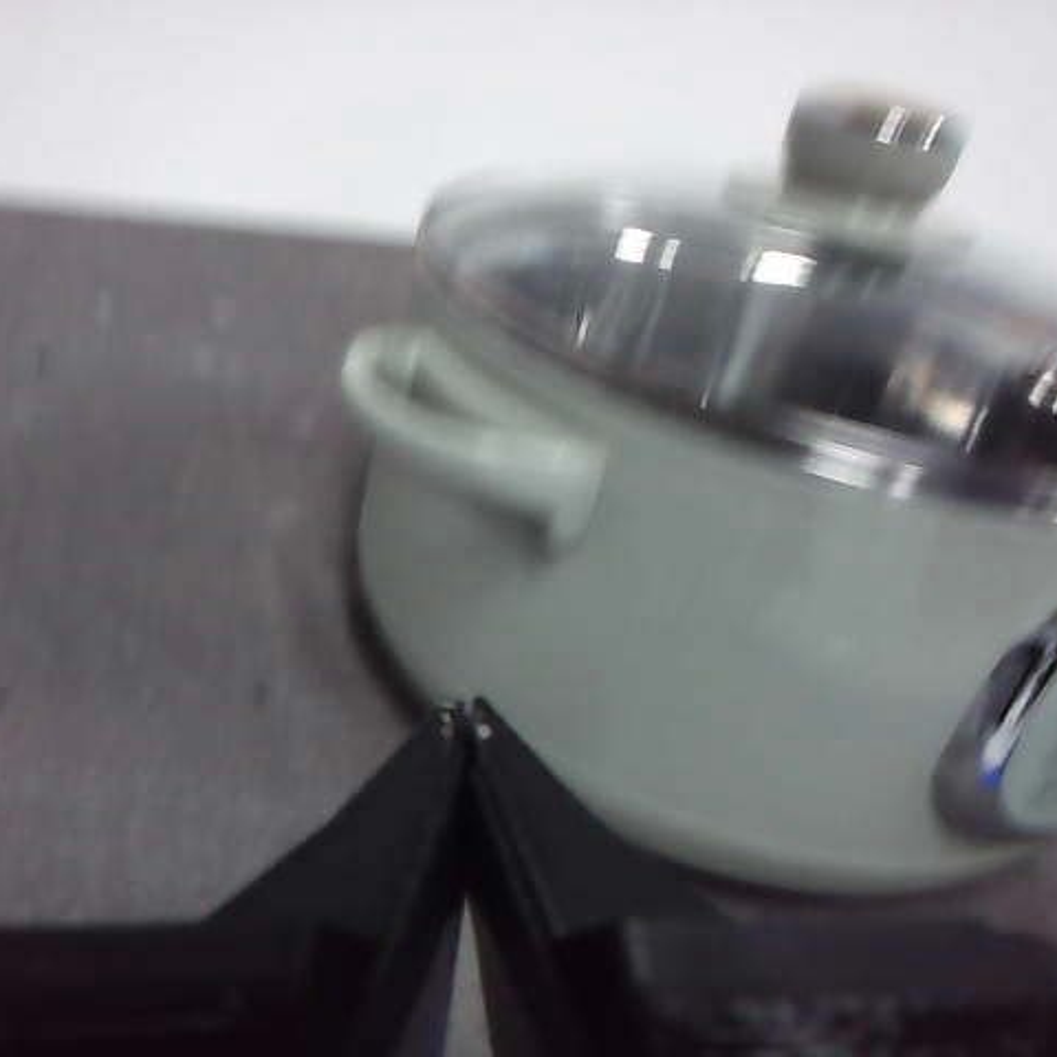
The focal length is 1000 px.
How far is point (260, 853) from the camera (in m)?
0.261
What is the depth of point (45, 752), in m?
0.276
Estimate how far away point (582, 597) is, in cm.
22.7
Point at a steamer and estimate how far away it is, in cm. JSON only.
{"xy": [734, 639], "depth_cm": 21.5}
